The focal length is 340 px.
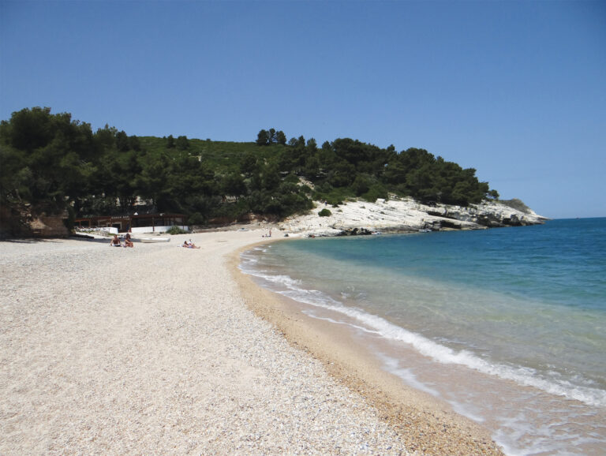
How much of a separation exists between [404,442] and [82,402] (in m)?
3.47

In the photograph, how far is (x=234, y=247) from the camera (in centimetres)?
2895

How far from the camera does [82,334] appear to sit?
18.8 feet

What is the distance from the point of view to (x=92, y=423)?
340 centimetres

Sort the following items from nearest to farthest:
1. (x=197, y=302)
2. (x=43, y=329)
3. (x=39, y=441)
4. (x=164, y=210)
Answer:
(x=39, y=441), (x=43, y=329), (x=197, y=302), (x=164, y=210)

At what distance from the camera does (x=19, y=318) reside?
6184mm

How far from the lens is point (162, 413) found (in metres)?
3.61

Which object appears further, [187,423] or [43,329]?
[43,329]

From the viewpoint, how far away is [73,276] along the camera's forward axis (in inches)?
397

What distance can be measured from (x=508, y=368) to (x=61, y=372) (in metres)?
6.57

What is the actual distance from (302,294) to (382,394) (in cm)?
652

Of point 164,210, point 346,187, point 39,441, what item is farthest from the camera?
point 346,187

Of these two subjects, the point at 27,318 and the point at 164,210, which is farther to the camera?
the point at 164,210

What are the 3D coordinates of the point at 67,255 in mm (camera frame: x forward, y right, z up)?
(14266, -9915, -1146)

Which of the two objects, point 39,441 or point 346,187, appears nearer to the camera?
point 39,441

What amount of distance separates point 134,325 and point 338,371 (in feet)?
13.0

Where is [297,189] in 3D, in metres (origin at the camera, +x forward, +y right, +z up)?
(59.47, -1.04, 6.72)

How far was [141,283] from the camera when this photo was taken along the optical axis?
10227 millimetres

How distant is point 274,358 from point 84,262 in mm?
11101

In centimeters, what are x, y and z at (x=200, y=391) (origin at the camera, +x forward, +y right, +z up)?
(410, -125, -198)

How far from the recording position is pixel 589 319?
26.3 feet

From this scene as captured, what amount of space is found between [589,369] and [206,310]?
7275mm

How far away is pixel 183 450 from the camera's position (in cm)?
305
